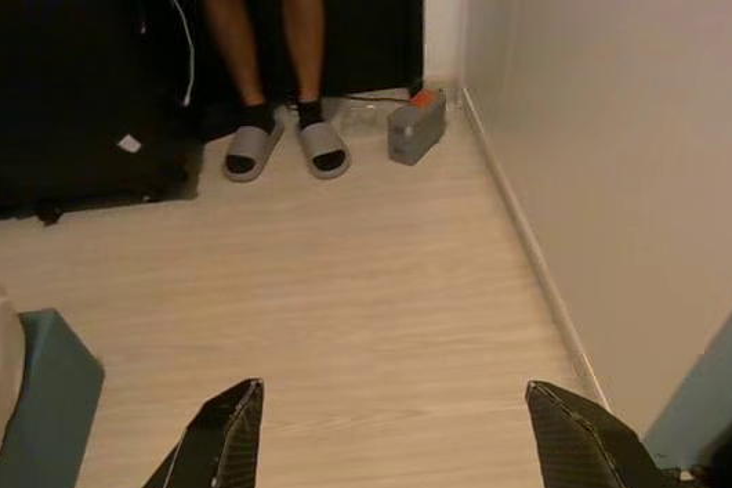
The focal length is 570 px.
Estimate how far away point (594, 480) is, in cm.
8.4
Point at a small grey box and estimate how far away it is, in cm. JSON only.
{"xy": [417, 126], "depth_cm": 134.5}
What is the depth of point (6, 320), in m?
0.79
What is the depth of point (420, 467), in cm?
89.4
